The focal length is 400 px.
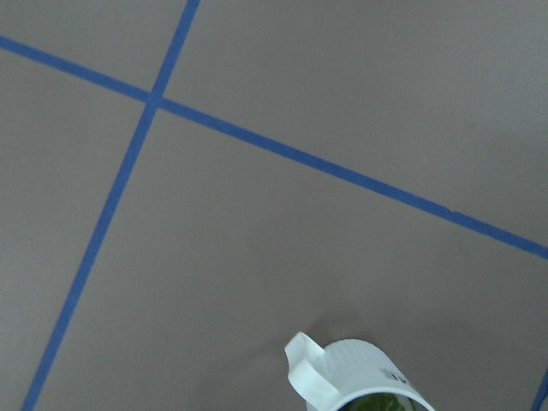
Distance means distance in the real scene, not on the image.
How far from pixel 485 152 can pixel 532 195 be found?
0.05 meters

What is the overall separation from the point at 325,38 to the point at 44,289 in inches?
12.06

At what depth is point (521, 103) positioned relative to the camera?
0.33m

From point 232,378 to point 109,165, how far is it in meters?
0.20

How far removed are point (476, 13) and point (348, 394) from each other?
1.028ft

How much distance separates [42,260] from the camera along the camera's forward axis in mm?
321

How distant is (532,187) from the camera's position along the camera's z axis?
1.086 ft

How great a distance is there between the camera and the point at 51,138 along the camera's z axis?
320 millimetres

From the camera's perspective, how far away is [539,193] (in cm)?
33.1

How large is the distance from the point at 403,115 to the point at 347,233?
10.8 cm

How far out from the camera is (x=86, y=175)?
321 millimetres

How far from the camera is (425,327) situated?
330 mm

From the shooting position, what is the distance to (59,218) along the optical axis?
12.64 inches

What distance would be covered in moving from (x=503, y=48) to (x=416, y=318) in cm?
23.6

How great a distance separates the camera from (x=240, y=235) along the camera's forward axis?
0.33m

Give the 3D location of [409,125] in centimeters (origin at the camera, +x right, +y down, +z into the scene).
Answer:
(11.2, -6.7, 32.8)

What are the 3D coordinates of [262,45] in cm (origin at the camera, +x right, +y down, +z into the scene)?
(-0.9, -13.1, 32.3)

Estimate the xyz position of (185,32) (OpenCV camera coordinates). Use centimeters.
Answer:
(-7.2, -14.2, 32.2)
